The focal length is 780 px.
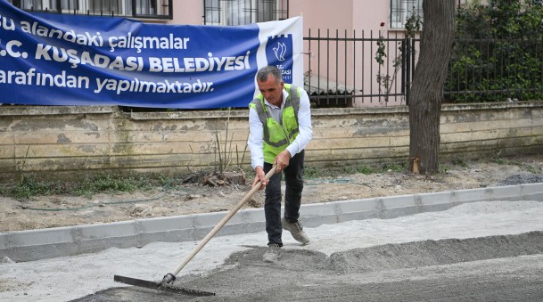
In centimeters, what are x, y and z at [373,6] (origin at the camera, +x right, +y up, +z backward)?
(206, 293, -1591)

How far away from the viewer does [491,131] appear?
14.3 meters

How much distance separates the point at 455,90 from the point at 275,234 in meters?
8.83

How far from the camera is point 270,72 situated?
7.39 meters

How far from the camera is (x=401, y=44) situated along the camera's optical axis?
14.3 metres

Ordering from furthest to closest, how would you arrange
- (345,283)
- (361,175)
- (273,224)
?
(361,175) → (273,224) → (345,283)

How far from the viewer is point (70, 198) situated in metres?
9.86

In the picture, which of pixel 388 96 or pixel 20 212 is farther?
pixel 388 96

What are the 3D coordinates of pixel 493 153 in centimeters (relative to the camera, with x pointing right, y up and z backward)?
(405, -5, -1434)

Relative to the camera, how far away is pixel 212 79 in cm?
1176

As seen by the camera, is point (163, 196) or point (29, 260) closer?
point (29, 260)

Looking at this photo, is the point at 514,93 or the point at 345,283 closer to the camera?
the point at 345,283

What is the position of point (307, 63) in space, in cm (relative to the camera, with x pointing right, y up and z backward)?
(72, 176, -1574)

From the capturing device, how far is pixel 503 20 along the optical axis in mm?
16351

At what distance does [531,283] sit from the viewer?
648cm

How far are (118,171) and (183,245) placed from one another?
2.64 metres

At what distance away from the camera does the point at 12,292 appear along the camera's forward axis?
655 centimetres

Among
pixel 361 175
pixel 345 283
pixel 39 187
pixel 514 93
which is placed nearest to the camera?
pixel 345 283

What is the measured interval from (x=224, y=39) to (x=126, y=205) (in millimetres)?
3401

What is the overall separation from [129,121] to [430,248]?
4951mm

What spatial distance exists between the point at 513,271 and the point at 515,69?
9.25m

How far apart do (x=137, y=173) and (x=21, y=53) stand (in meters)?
2.26

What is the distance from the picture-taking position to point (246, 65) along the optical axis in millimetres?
12075
